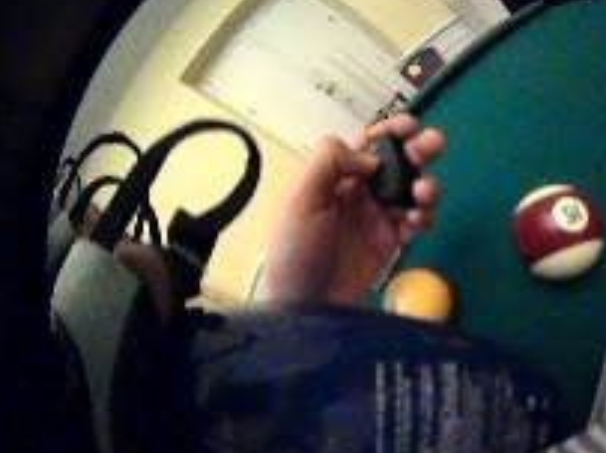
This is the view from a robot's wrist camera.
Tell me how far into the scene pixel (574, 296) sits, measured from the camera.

Looking through the camera, pixel (574, 296) is about 6 cm away.

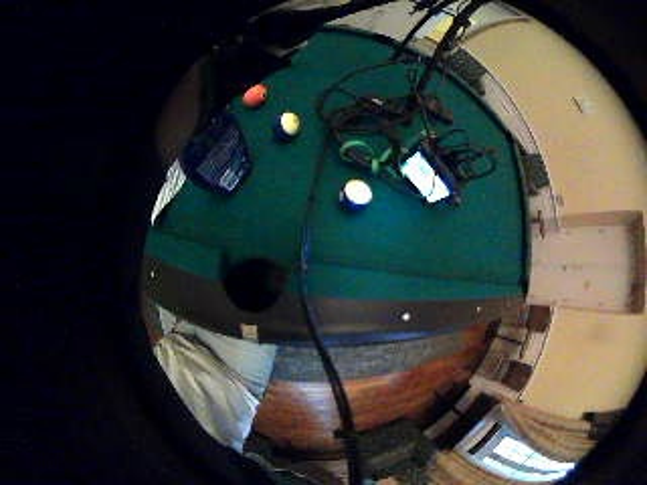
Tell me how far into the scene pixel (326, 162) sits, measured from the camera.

Looking through the camera, pixel (326, 162) is about 29 cm away.

